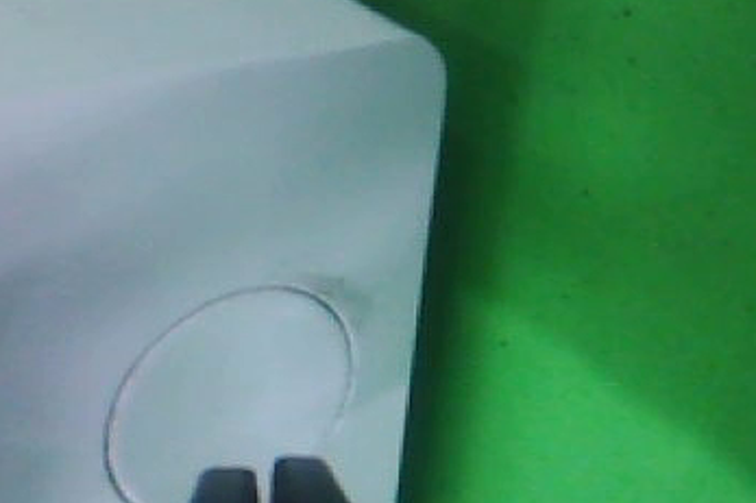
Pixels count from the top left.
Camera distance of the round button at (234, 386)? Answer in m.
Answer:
about 0.134 m
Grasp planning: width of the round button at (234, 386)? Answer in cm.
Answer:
about 3.4 cm
